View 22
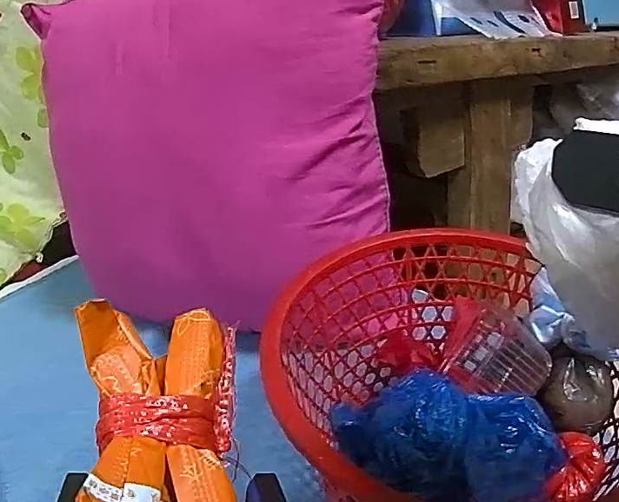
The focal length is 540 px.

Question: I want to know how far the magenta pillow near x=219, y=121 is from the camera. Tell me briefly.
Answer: Its depth is about 40.1 cm.

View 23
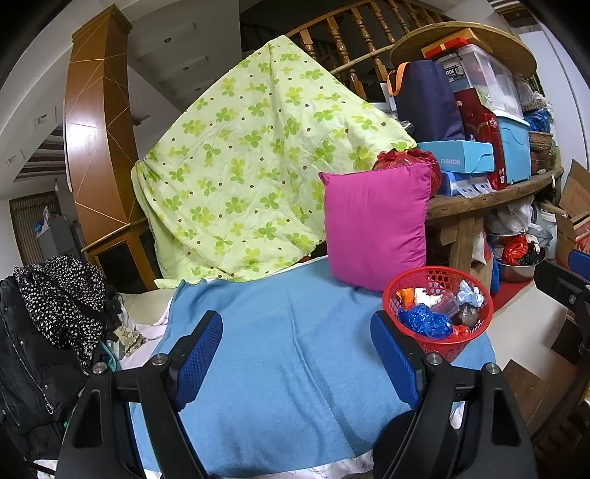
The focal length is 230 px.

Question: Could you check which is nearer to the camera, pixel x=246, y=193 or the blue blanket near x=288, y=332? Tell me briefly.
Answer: That's the blue blanket near x=288, y=332.

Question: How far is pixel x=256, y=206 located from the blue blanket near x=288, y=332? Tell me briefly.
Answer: My estimate is 79.1 cm.

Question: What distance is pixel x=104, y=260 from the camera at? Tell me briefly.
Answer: Its depth is about 97.9 cm.

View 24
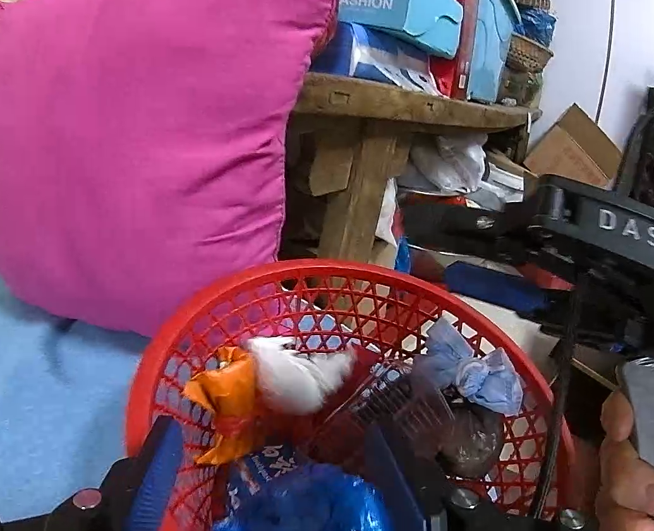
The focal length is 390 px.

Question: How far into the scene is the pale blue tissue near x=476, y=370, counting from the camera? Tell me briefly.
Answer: The depth is 22.6 cm.

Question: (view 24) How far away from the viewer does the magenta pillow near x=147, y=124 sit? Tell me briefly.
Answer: It's roughly 22.9 cm from the lens.

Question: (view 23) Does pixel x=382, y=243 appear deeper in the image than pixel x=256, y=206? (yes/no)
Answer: no

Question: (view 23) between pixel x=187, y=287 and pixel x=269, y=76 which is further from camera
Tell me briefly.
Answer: Pixel x=269, y=76, I'd say.

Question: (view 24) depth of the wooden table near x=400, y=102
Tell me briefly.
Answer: Estimated at 46.5 cm.

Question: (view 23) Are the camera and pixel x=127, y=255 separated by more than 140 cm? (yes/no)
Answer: no

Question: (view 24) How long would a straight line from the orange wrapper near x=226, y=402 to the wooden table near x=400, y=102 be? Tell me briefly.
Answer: Around 42.0 cm, point to point.

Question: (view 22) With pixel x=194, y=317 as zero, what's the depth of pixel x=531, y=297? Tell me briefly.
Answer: About 20.1 cm.

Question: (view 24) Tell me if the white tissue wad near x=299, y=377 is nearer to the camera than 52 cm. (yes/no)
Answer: yes

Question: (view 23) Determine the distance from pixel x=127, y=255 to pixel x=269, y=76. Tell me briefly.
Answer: Looks like 131.4 cm.

